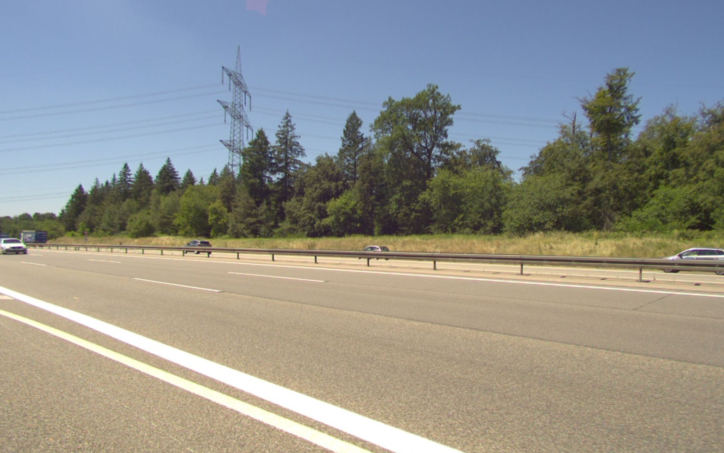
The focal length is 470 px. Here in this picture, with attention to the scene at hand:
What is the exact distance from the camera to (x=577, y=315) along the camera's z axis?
330 inches

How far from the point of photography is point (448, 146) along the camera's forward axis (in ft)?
263

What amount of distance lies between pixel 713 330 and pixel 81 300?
1257cm

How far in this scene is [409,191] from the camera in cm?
7735

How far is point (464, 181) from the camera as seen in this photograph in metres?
72.4

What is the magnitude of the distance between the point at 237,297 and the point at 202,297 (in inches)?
35.0

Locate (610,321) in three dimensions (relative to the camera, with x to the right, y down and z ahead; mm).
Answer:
(4185, 1546, 7882)

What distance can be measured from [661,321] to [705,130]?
210ft

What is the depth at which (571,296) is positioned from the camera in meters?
11.1

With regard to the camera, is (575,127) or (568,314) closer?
(568,314)

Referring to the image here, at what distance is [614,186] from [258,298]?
195ft

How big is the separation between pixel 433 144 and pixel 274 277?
64.4 meters

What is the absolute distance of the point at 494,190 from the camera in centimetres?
6789

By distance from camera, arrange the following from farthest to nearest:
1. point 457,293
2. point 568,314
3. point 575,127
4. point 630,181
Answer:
point 575,127
point 630,181
point 457,293
point 568,314

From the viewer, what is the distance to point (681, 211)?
54.0 metres

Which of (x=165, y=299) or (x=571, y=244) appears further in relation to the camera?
(x=571, y=244)

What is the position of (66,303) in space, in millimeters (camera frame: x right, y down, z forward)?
(-6634, 1679, 10403)

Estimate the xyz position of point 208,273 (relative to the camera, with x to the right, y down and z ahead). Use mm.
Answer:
(-6281, 1885, 18997)

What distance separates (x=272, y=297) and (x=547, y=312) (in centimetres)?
615

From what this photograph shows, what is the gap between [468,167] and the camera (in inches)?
3005

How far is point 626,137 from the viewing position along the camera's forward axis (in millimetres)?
75376

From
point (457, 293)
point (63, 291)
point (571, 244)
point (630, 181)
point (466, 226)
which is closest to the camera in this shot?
point (457, 293)

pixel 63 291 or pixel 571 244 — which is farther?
pixel 571 244
